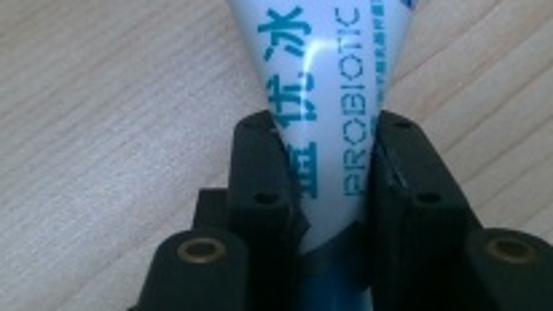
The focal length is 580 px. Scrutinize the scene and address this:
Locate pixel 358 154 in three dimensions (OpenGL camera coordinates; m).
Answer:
(0.013, 0.000, -0.091)

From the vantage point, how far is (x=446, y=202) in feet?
0.26

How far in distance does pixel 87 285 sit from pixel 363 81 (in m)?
0.09

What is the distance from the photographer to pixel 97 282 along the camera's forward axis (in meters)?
0.14

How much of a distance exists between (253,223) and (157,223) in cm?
6.5

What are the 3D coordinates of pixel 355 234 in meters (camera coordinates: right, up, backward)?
(0.013, -0.013, -0.095)

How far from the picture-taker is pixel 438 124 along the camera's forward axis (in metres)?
0.14

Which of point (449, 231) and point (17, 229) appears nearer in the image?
point (449, 231)

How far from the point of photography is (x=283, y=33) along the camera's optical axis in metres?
0.09

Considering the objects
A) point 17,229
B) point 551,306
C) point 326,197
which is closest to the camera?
point 551,306

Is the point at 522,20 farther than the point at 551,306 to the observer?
Yes

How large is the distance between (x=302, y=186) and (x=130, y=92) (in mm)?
64

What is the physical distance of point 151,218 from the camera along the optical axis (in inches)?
5.40

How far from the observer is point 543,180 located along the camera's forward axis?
13.9cm

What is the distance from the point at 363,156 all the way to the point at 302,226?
15 millimetres

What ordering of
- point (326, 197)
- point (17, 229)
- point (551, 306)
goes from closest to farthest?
point (551, 306), point (326, 197), point (17, 229)

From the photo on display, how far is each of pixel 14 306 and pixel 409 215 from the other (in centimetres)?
10.2

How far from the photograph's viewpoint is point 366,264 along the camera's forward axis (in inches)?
3.79

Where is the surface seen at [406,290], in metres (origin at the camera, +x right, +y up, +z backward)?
(0.018, -0.018, -0.081)

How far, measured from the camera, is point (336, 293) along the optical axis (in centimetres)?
9.3

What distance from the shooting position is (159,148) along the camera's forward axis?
0.14 metres

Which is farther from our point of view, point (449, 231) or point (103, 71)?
point (103, 71)

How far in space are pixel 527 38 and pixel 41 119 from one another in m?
0.12
